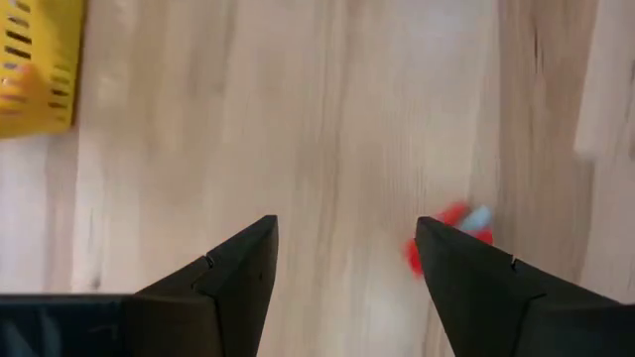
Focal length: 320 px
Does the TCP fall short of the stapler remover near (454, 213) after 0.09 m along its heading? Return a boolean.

False

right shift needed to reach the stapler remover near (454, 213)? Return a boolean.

True

